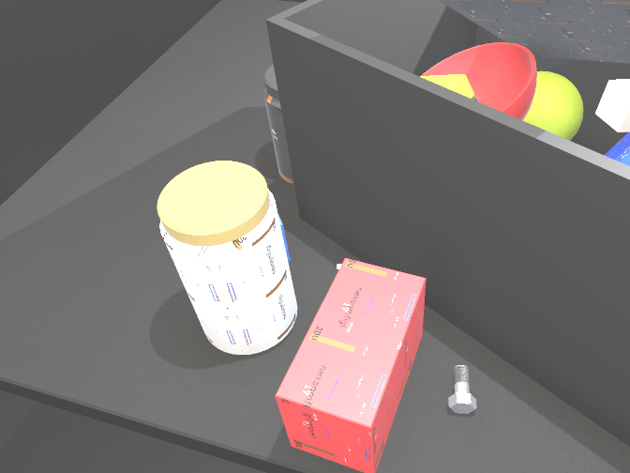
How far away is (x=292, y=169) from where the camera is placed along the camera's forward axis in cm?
54.7

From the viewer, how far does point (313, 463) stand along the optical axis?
0.413 meters

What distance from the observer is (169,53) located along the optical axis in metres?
0.888

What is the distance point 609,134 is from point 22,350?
626mm

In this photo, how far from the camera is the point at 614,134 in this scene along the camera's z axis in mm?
576

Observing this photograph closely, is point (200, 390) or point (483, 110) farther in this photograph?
point (200, 390)

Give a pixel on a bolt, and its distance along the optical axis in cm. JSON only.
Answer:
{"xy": [461, 392], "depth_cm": 42.1}

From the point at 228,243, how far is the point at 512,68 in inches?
12.55

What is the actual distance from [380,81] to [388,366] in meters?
0.196

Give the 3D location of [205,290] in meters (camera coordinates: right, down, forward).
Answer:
(-0.081, 0.040, 0.417)

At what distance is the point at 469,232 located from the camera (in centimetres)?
39.5

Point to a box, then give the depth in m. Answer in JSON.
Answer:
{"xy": [353, 365], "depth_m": 0.374}

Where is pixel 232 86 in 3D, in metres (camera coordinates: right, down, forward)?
(-0.117, -0.215, 0.799)

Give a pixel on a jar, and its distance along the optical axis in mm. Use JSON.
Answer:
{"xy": [230, 254], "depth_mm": 389}

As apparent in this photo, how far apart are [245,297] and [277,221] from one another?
0.210 ft

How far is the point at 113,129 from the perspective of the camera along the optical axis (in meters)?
0.750

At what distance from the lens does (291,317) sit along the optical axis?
48.4 cm

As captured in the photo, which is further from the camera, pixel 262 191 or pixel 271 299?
pixel 271 299

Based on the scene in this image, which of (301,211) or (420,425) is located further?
(301,211)

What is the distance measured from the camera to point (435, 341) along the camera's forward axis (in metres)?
0.473
